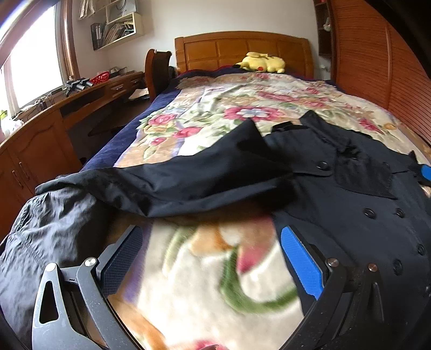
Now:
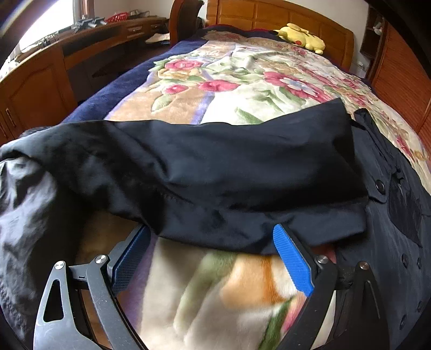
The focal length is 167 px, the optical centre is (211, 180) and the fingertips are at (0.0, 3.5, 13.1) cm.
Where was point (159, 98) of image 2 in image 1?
[147, 149]
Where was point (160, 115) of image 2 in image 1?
[149, 161]
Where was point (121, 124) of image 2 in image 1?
[125, 168]
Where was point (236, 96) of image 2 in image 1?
[199, 137]
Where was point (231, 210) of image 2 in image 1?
[188, 200]
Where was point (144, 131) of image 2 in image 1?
[139, 170]
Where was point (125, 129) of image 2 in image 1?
[128, 171]
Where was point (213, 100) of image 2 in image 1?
[183, 144]
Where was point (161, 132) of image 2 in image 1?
[149, 169]
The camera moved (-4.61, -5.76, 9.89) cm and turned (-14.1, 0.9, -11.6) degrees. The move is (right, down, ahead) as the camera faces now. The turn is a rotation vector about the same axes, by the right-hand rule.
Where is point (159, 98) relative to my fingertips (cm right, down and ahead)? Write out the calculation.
Same point in image 1: (147, 149)
Lens distortion: too large to triangulate
Depth by eye ≈ 24.5 cm
Right of the camera ≈ -8.8 cm
Down from the camera ≈ -13.8 cm
From the fingertips = (right, down, depth) - fingertips = (-8.8, -13.8, 24.5) - (0.0, 3.5, 13.1) = (-8.8, -17.3, 11.4) cm
Between the fingers? no
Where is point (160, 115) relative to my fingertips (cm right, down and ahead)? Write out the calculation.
Same point in image 1: (149, 161)
Lens distortion: too large to triangulate
Depth by eye ≈ 21.2 cm
Right of the camera ≈ -7.1 cm
Down from the camera ≈ -9.1 cm
From the fingertips = (right, down, depth) - fingertips = (-7.1, -9.1, 21.2) - (0.0, 3.5, 13.1) = (-7.1, -12.6, 8.1) cm
Between the fingers? no
